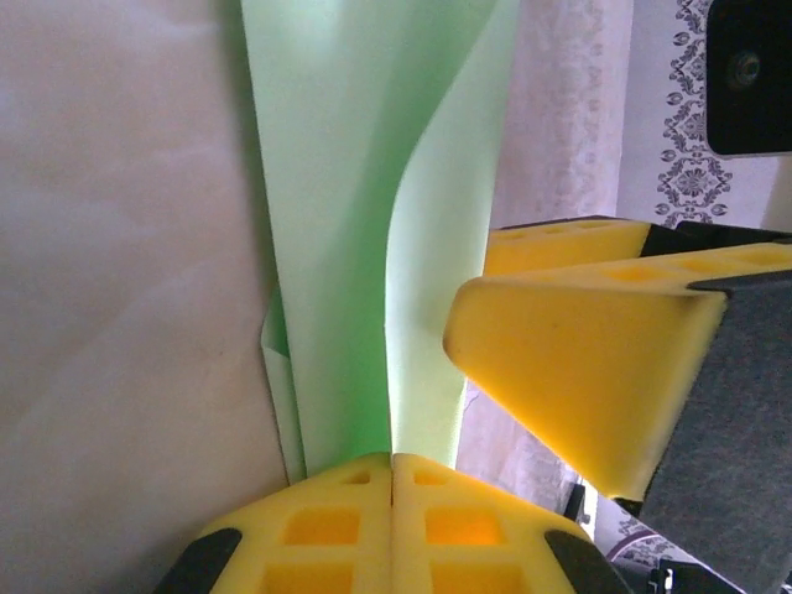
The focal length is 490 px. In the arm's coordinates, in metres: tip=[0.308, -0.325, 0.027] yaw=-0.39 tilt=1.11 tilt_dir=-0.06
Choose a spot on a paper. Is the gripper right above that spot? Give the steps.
Paper: pixel (359, 222)
Where the gripper would land: (392, 478)
Gap right in the image ≈ -0.004 m
Gap up in the image ≈ 0.049 m
Image right, in the arm's axes = (cos(yaw), sin(yaw)) = (cos(-0.39), sin(-0.39)) = (0.925, -0.380)
Image up, in the arm's axes = (-sin(yaw), cos(yaw)) = (0.380, 0.925)
Move = gap right × image right + gap up × image up = -0.004 × (0.925, -0.380) + 0.049 × (0.380, 0.925) = (0.015, 0.047) m
New position = tip + move = (0.308, -0.325) + (0.015, 0.047) = (0.323, -0.278) m
Length of the move = √(0.015² + 0.047²) = 0.049 m
Lined up (within 0.02 m)? 0.049 ≥ 0.02, so no
